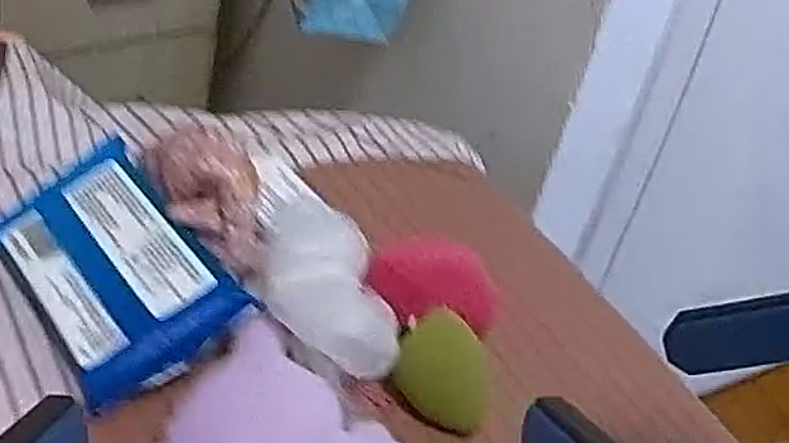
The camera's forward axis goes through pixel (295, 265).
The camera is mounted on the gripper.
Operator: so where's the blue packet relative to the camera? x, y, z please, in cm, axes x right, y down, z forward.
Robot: [-7.4, 3.8, 39.7]
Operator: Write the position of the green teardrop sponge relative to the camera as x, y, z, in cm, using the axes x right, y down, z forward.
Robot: [6.2, 7.1, 38.5]
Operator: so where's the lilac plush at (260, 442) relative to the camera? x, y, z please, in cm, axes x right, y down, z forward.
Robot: [-1.2, 9.0, 33.2]
